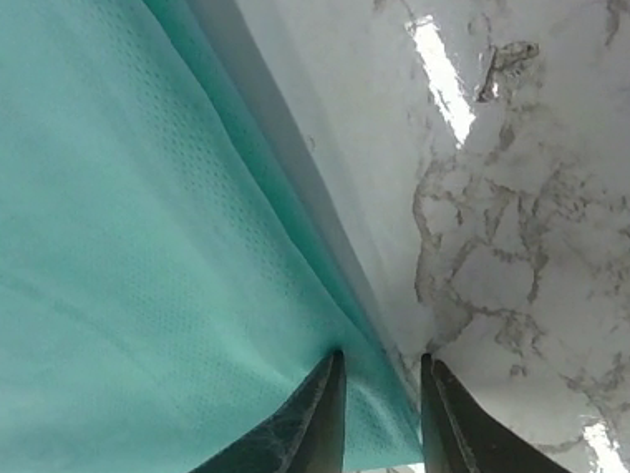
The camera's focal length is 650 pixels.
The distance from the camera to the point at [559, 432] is 14 centimeters.
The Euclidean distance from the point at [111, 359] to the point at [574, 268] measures 13 centimeters.
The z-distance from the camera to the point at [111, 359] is 18 centimeters.
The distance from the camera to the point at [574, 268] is 12 centimeters.
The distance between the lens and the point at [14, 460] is 23 centimeters.
